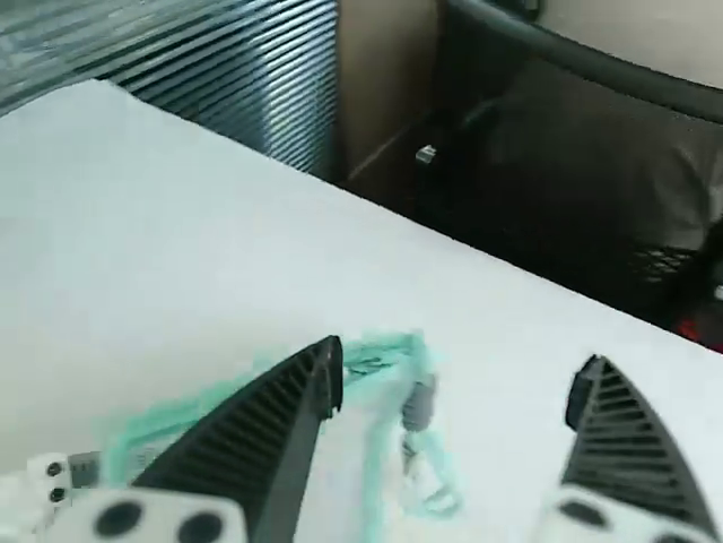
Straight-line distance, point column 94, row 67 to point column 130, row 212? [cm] 31.1 centimeters
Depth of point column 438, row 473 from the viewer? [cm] 37.6 centimeters
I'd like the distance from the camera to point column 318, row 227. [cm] 52.5 centimeters
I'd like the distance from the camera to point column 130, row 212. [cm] 51.5 centimeters
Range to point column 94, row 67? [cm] 69.3 centimeters
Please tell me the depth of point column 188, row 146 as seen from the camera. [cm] 59.2 centimeters
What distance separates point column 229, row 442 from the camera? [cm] 9.6 centimeters
